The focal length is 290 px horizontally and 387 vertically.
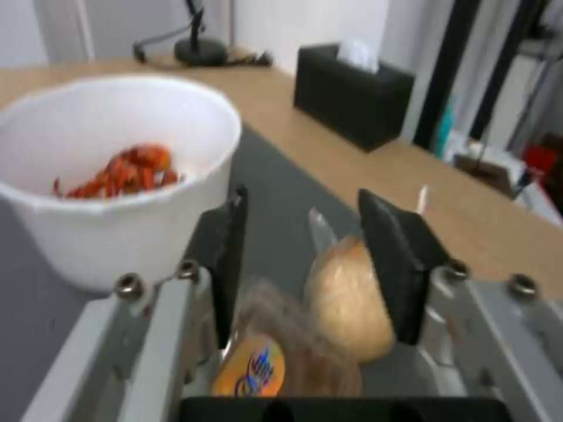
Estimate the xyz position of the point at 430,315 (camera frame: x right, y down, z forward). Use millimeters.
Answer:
(43, 23, 83)

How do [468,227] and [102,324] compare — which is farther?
[468,227]

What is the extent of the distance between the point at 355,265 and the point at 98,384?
208mm

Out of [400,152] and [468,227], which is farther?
[400,152]

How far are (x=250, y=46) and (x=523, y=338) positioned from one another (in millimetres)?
945

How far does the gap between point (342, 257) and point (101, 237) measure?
197mm

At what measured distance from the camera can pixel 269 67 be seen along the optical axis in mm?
806

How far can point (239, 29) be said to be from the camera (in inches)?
36.46

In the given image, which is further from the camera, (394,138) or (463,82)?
(463,82)

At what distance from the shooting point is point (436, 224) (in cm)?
39.3

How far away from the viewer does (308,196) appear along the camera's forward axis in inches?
15.85

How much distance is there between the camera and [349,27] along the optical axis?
0.624 metres

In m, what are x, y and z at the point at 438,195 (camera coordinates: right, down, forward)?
(0.243, -0.018, 0.444)

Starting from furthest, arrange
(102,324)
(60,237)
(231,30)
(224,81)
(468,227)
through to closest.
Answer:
1. (231,30)
2. (224,81)
3. (468,227)
4. (60,237)
5. (102,324)

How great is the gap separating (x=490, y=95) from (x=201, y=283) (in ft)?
4.060

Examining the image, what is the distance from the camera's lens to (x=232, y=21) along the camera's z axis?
0.927 meters

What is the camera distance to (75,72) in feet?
2.090

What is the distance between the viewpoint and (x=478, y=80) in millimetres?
1058

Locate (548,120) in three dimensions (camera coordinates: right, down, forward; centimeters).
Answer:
(189.9, -48.6, 202.7)

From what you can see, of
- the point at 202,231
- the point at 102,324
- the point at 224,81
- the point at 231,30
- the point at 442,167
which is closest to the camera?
the point at 102,324

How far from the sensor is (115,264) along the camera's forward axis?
24.3 cm

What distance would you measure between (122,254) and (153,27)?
1.048 metres

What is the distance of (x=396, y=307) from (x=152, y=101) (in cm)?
38.0
